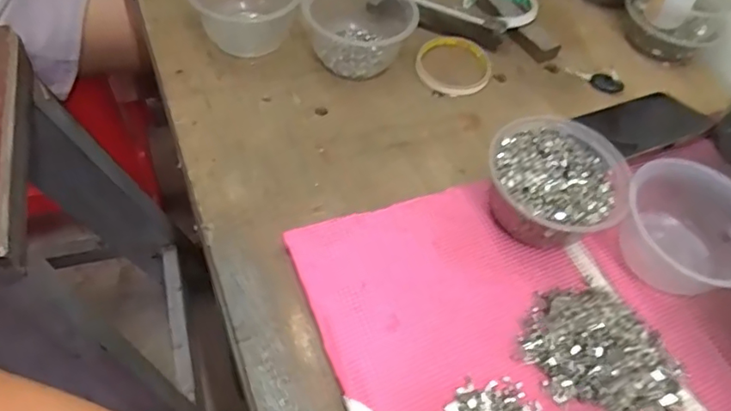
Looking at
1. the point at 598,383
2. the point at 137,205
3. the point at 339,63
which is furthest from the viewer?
the point at 137,205

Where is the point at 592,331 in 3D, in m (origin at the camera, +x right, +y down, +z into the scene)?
(0.170, 0.095, 0.424)

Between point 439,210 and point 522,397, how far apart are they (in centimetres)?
16.7

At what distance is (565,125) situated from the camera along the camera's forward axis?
1.602 ft

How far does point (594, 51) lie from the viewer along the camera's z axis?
0.67 metres

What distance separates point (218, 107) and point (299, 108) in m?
0.08

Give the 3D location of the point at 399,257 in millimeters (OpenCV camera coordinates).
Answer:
(27, 42, 456)

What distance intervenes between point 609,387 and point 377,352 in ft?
0.55

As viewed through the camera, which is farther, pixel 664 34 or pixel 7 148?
pixel 664 34

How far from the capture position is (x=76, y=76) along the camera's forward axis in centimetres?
88.5

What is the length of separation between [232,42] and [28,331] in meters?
0.37

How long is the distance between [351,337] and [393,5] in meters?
0.39

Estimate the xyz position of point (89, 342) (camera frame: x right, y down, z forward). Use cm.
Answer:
(-31.4, 15.6, 64.2)

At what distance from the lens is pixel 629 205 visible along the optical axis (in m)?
0.44

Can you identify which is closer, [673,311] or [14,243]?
[673,311]

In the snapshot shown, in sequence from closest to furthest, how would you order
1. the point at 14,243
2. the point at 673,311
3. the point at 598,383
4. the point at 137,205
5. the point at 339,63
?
the point at 598,383 → the point at 673,311 → the point at 14,243 → the point at 339,63 → the point at 137,205

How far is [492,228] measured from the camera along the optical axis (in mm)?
487

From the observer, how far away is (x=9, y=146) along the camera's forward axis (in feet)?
1.82

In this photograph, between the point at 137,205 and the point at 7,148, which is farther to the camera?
the point at 137,205

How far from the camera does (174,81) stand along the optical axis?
22.31 inches

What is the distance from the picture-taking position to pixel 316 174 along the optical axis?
0.51m

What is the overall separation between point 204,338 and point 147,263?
7.26 inches

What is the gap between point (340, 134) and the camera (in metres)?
0.55
